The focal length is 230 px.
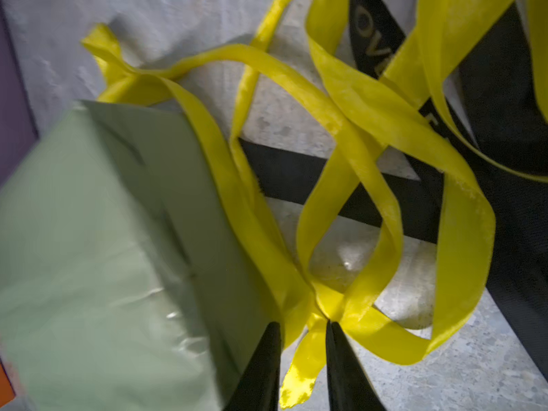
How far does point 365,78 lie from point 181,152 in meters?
0.085

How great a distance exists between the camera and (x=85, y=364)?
0.364ft

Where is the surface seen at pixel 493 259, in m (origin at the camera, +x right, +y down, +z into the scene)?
(0.091, 0.021, 0.086)

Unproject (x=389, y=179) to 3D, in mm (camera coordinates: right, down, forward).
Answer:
(54, -11, 101)

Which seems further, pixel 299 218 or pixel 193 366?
pixel 299 218

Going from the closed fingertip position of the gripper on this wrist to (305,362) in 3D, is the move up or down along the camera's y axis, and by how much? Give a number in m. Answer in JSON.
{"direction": "down", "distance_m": 0.036}

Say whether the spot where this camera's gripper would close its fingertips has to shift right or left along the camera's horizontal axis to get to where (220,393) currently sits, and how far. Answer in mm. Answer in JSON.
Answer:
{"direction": "left", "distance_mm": 30}

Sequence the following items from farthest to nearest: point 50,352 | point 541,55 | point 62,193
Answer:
point 50,352 > point 62,193 > point 541,55

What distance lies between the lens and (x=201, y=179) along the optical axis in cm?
11.5

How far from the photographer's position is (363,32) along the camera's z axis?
9.3cm

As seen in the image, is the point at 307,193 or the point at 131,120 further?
the point at 307,193

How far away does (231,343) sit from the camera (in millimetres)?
94

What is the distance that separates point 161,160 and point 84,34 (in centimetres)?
13.1

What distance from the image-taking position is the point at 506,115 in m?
0.077

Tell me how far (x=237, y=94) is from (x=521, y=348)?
17.8 centimetres

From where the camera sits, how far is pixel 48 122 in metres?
0.197

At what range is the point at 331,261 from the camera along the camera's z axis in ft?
0.399

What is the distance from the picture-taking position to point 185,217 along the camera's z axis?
0.098 meters

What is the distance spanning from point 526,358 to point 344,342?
9.7 cm

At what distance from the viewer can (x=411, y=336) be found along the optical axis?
107 mm

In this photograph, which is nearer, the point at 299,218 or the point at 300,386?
the point at 299,218

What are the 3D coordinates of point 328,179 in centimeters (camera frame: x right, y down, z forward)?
(2.6, -1.1, 10.5)

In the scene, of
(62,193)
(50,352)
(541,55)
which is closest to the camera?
(541,55)

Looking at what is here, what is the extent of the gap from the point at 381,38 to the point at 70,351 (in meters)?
0.184

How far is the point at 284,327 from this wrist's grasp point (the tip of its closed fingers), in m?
0.022

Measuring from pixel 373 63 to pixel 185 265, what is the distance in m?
0.107

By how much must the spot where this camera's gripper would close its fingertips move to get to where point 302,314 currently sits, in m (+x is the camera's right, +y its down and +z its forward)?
(0.005, 0.003, 0.025)
